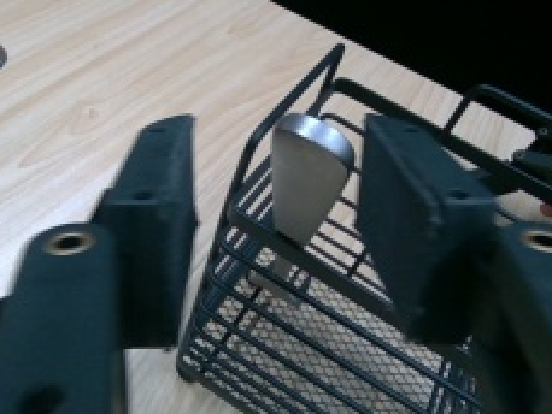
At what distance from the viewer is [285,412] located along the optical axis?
24.0cm

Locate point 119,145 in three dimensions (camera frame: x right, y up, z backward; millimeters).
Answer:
(-98, 39, -321)

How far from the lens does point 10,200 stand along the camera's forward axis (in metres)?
0.274

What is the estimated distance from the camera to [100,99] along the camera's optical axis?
1.126ft

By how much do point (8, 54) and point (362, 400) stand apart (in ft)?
1.038

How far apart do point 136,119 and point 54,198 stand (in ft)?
0.274

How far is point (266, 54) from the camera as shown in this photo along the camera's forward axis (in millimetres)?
427

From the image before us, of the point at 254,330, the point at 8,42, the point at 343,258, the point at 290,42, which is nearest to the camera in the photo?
the point at 254,330

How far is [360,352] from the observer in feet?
0.894

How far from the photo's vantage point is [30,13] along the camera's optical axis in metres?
0.385

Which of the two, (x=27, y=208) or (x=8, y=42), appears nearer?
(x=27, y=208)

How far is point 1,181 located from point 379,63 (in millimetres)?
327

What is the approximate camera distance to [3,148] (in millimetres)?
295

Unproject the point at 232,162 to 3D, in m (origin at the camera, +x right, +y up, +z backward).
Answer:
(-0.028, 0.029, -0.336)

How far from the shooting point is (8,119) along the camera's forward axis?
12.23 inches

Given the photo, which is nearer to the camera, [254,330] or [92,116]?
[254,330]

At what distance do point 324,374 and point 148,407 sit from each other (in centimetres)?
8.4

